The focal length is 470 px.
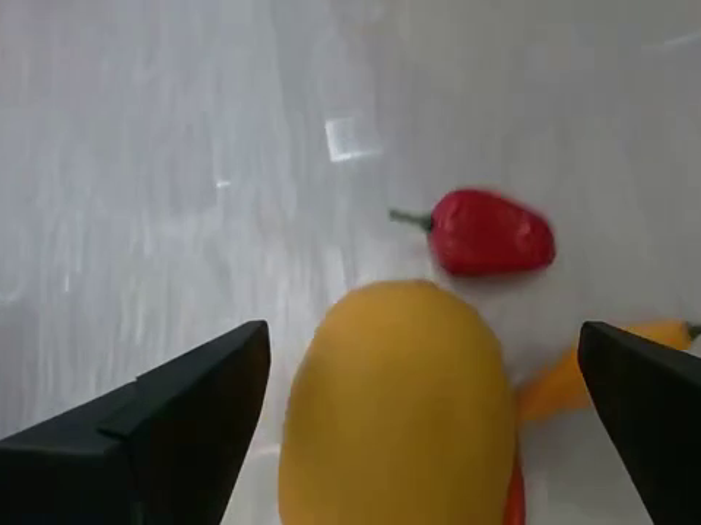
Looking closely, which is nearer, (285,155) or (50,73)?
(285,155)

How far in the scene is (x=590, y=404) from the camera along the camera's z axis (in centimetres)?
13.3

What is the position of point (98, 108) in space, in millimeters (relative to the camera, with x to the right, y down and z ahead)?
(-100, -61, 196)

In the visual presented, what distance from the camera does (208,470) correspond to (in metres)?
0.081

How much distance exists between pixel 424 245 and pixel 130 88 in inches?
5.31

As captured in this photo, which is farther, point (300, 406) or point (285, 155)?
point (285, 155)

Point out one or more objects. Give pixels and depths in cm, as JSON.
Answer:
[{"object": "yellow-orange fruit", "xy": [400, 416], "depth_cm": 9.4}, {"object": "slim orange pepper", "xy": [557, 390], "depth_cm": 12.7}]

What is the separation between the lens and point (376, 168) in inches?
6.48

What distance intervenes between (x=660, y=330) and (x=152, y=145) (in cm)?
18.3

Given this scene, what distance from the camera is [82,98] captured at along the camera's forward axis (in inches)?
7.84

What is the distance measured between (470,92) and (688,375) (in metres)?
0.121

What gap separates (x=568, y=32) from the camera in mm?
161

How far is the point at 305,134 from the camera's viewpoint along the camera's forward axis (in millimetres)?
174

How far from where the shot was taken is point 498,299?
0.145 m

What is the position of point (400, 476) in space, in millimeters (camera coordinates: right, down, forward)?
(10, 42, 91)

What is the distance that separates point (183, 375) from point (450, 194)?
0.288ft

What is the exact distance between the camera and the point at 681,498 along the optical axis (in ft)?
0.246

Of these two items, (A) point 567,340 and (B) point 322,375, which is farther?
(A) point 567,340
